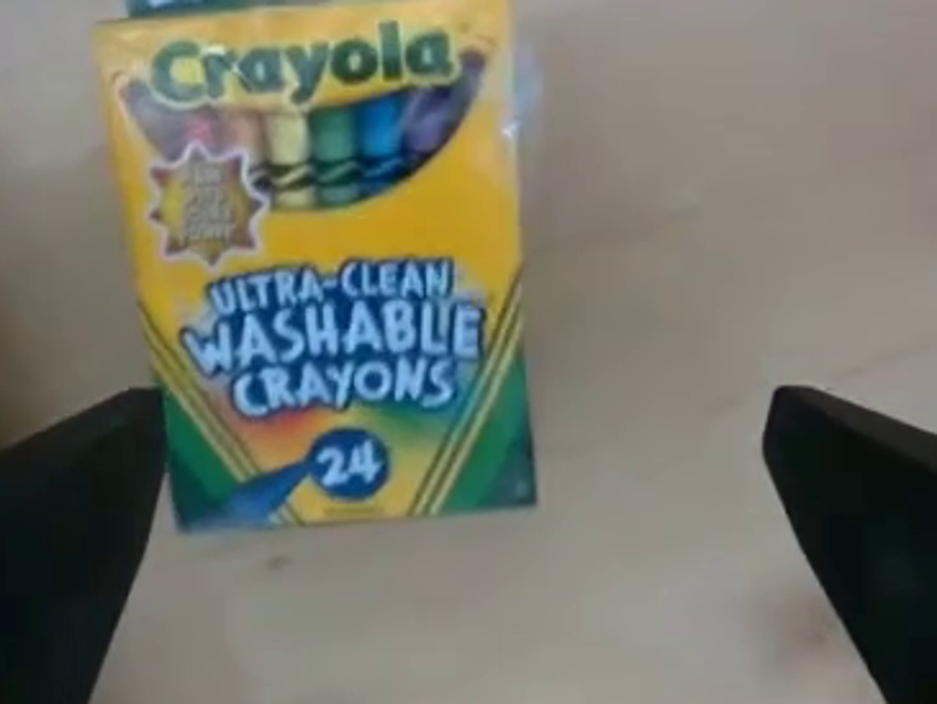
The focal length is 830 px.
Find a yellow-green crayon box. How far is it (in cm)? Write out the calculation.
Pixel: (319, 237)
Opposite edges: (126, 237), (519, 196)
Size in pixels = √((519 - 126)² + (237 - 196)²) = 395 px
True size ≈ 6.7 cm
Distance from the camera = focal length × true size / size in pixels = 830 × 6.7 / 395 = 14.1 cm
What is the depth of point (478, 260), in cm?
14.3
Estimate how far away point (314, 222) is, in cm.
14.1
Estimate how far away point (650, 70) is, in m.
0.166
